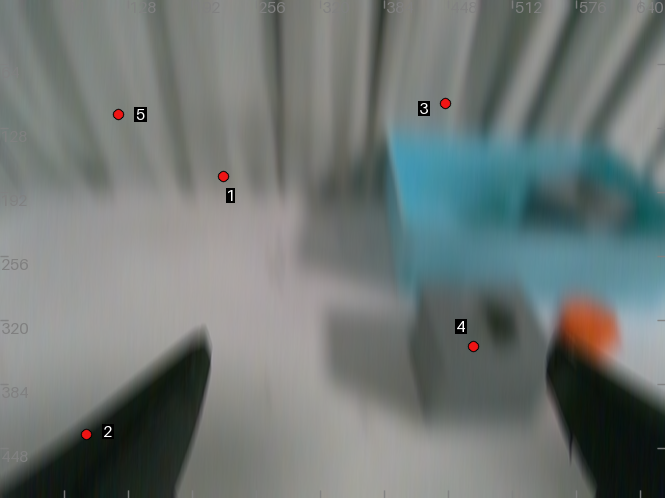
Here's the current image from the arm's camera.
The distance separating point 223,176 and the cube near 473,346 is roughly 449 mm.
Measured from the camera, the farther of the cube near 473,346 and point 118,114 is point 118,114.
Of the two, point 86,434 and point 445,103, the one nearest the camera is point 86,434.
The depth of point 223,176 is 617 mm.
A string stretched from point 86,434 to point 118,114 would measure 573 mm.
